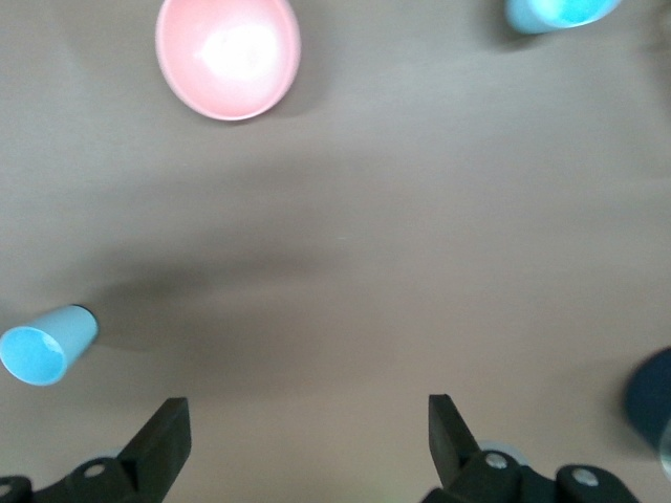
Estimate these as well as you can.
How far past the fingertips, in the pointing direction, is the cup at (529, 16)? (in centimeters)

24.1

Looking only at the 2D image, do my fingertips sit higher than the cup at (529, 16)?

no

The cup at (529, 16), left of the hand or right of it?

right

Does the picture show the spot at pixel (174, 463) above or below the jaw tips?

below

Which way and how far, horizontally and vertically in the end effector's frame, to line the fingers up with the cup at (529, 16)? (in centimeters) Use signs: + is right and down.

[19.3, -25.5]

